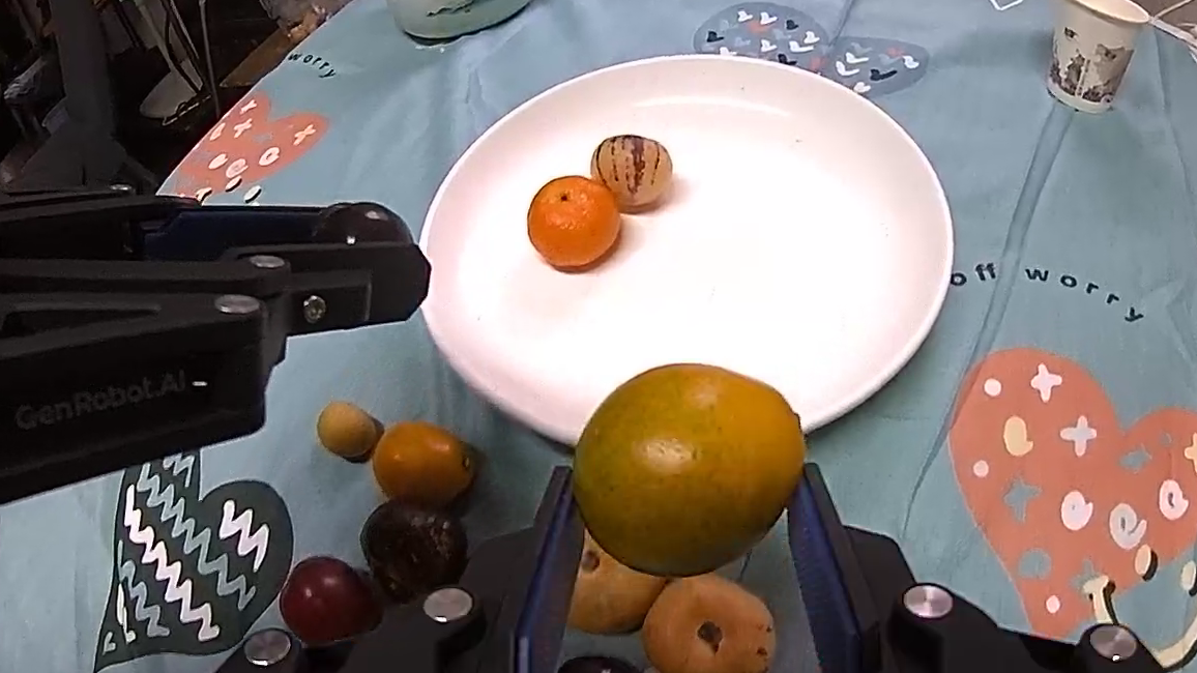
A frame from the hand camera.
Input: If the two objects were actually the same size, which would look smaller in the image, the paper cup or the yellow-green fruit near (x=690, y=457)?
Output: the paper cup
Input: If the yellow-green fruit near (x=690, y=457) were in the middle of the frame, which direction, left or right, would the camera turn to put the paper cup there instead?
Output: right
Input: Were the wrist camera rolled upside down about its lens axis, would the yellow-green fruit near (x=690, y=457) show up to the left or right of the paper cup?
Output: right
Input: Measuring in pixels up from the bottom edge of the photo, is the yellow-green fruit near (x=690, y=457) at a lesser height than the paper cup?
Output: yes
